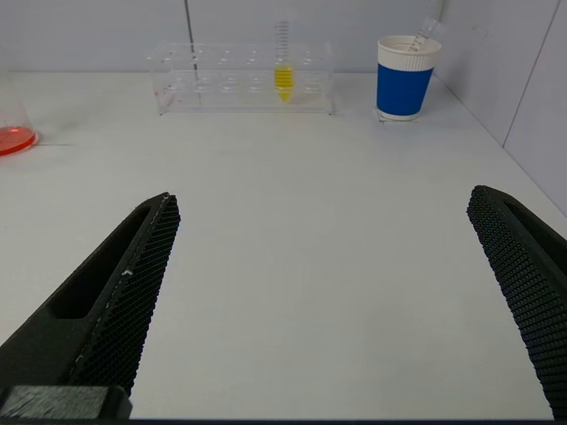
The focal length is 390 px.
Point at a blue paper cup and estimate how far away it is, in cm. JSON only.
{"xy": [405, 65], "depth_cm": 45.7}
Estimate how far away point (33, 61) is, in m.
0.645
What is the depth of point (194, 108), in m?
0.518
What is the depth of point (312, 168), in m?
0.412
